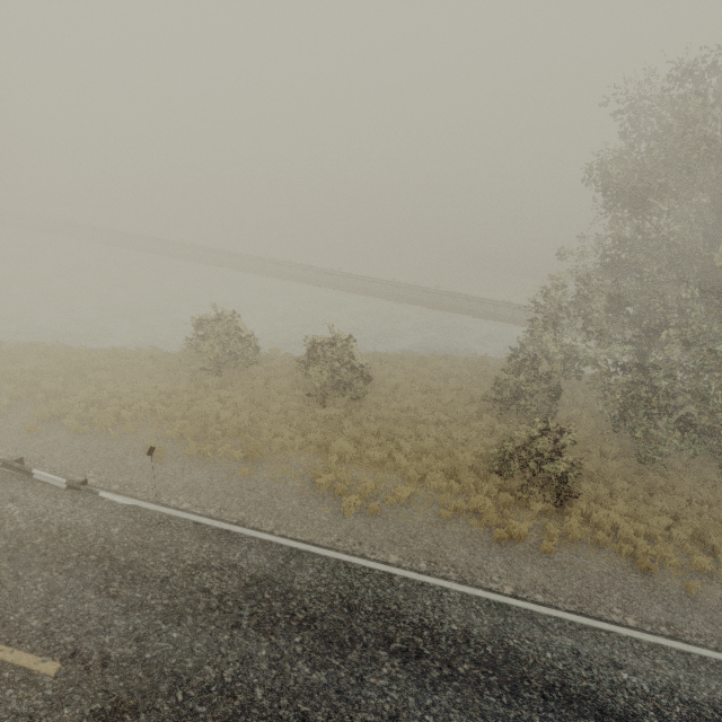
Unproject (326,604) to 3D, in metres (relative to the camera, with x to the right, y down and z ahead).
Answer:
(-0.77, 5.41, 8.04)

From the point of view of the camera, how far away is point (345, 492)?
37.0 ft

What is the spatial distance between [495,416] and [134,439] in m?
14.8

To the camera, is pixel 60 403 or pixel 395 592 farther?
pixel 60 403

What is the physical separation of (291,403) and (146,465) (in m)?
5.70

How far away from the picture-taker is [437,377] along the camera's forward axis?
19891 millimetres

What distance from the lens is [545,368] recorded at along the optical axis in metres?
15.7

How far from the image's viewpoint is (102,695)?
241 inches

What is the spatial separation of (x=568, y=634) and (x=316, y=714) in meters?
5.81

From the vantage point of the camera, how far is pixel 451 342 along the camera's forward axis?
2655cm

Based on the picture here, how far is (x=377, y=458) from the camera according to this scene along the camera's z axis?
12992mm

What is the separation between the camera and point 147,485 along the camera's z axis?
1058cm

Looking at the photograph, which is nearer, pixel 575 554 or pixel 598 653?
pixel 598 653

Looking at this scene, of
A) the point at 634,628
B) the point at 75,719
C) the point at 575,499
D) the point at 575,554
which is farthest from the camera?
the point at 575,499

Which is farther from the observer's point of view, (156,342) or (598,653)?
(156,342)

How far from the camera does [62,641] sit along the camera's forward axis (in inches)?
265

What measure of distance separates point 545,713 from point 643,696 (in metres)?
2.29

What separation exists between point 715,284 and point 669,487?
8601 millimetres

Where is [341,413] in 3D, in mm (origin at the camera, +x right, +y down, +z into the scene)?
(-844, 2243, 15438)

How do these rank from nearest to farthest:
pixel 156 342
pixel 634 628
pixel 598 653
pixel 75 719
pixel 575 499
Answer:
pixel 75 719 → pixel 598 653 → pixel 634 628 → pixel 575 499 → pixel 156 342
